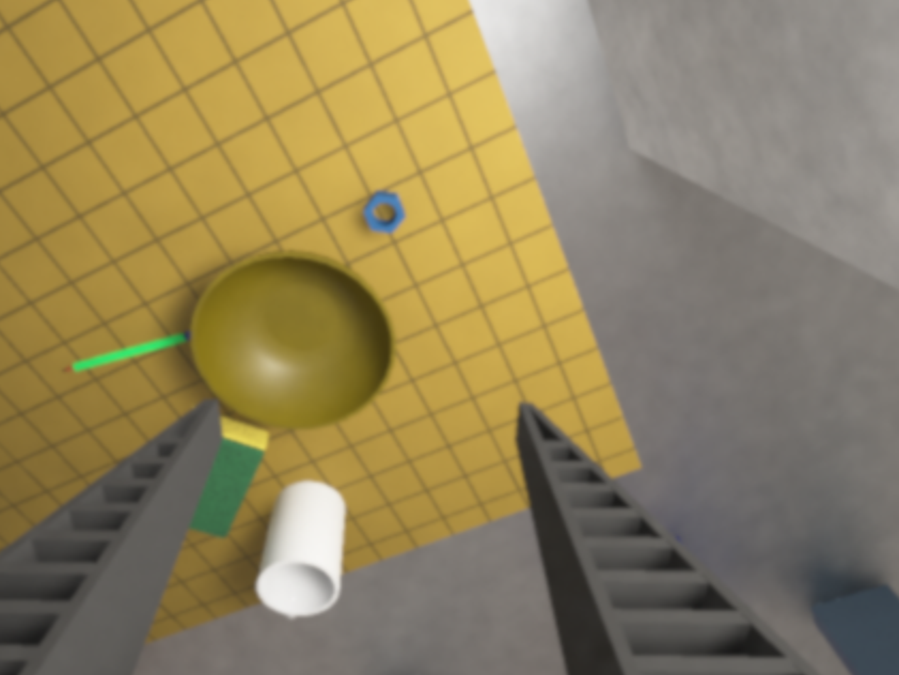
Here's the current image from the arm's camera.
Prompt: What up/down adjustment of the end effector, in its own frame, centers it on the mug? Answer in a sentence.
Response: To bring the jaws onto the mug vertically in the wrist view, the gripper should travel 10.8 inches down.

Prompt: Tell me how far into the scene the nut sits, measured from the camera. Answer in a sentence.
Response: Measured from the camera, the nut is 16.3 inches away.

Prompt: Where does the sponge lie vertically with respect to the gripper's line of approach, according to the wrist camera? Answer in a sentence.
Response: Seen from the wrist camera, the sponge sits off the gripper axis vertically, at 9.5 inches down.

